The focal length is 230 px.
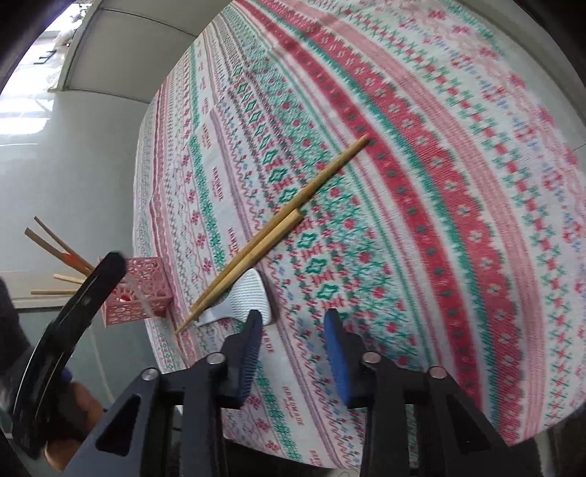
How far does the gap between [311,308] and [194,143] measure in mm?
237

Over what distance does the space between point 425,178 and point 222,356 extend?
132mm

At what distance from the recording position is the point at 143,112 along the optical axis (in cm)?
69.7

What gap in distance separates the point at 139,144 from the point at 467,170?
0.672 m

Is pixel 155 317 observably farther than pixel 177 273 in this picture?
Yes

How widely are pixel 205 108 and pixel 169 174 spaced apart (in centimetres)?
10.9

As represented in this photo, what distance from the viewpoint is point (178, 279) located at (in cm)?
26.3

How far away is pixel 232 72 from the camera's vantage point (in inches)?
8.21

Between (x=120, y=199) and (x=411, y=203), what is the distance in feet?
2.630

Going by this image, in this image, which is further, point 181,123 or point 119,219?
point 119,219

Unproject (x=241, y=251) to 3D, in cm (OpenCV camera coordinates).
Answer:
(-4.4, -0.6, 18.3)

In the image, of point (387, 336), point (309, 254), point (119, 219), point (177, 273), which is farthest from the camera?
point (119, 219)

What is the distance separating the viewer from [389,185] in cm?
11.6

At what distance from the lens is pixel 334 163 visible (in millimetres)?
132

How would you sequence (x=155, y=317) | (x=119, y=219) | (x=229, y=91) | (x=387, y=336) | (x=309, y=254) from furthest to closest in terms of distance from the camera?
(x=119, y=219), (x=155, y=317), (x=229, y=91), (x=309, y=254), (x=387, y=336)

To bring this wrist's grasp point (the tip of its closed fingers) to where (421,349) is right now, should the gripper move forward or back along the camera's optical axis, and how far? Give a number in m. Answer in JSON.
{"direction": "back", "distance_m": 0.022}

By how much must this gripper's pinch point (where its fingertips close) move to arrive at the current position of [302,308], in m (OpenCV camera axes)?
(0.005, -0.001, 0.025)

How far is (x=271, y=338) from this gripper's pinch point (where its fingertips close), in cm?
5.5

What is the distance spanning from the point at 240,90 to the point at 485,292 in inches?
10.64

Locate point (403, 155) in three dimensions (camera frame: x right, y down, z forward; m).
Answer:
(0.062, -0.059, 0.109)

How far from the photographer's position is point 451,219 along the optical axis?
9.7 cm

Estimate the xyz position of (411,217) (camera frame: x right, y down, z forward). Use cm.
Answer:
(6.4, -2.2, 11.0)

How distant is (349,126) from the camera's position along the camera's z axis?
0.415 feet

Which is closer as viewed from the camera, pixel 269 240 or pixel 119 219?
pixel 269 240

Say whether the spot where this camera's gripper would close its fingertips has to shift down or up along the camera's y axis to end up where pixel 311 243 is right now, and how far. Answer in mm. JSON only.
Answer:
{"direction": "up", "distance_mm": 46}

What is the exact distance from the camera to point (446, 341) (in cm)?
9.9

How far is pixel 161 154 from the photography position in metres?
0.325
